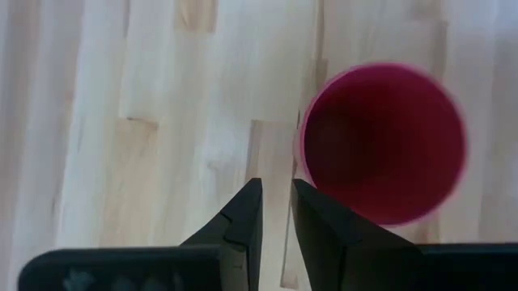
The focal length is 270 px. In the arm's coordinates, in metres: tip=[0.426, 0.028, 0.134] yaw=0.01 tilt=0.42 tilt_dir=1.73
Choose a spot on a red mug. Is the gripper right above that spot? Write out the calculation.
Red mug: at (382, 145)
Going straight down, the gripper lands at: (279, 173)
Gap right in the picture ~ 0.081 m
Gap up in the picture ~ 0.024 m
Picture right, in the arm's axes = (cos(yaw), sin(yaw)) = (cos(0.01), sin(0.01)) = (1.000, 0.010)
Picture up, in the arm's axes = (-sin(yaw), cos(yaw)) = (-0.010, 1.000)
Move = gap right * picture right + gap up * picture up = 0.081 * (1.000, 0.010) + 0.024 * (-0.010, 1.000) = (0.081, 0.025) m
Goal = tip + move = (0.426, 0.028) + (0.081, 0.025) = (0.507, 0.053) m
Length of the move = sqrt(0.081**2 + 0.025**2) = 0.085 m
Lined up (within 0.02 m)? 0.085 >= 0.02, so no
